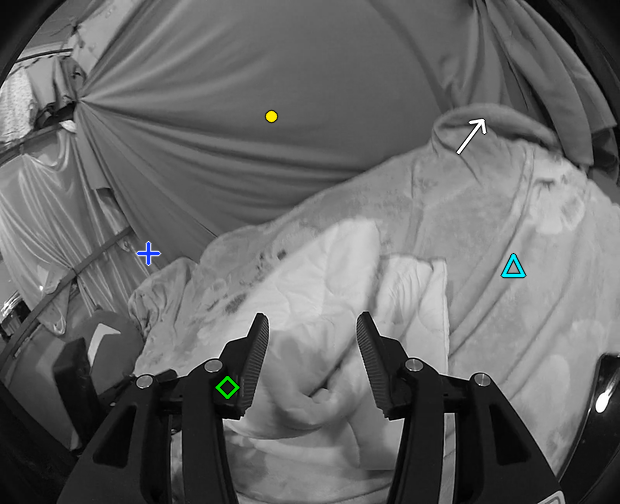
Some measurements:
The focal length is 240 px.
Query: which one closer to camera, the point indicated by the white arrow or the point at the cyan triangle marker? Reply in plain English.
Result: Looking at the point indicated by the white arrow and the point at the cyan triangle marker, the camera sits closer to the point at the cyan triangle marker.
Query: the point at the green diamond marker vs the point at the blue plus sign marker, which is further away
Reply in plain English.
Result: Measured from the camera, the farther of the point at the green diamond marker and the point at the blue plus sign marker is the point at the blue plus sign marker.
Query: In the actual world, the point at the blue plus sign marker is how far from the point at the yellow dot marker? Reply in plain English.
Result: The real-world distance between the point at the blue plus sign marker and the point at the yellow dot marker is approximately 0.874 m.
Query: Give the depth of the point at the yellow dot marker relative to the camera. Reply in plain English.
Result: The point at the yellow dot marker sits 0.603 m from the camera.
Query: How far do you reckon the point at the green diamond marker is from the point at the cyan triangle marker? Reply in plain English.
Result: The 3D distance between the point at the green diamond marker and the point at the cyan triangle marker comes to 0.320 m.
